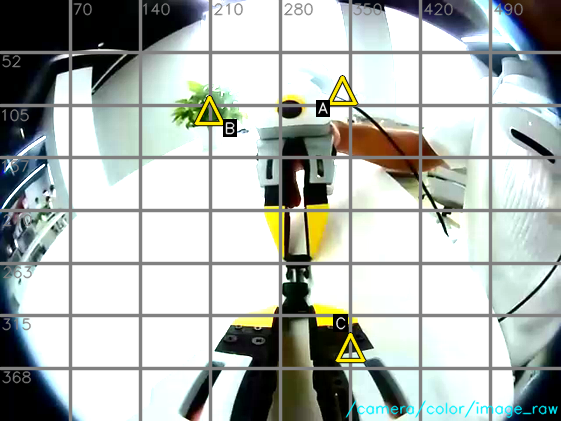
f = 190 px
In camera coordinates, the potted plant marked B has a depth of 648 millimeters.
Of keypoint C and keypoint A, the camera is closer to keypoint C.
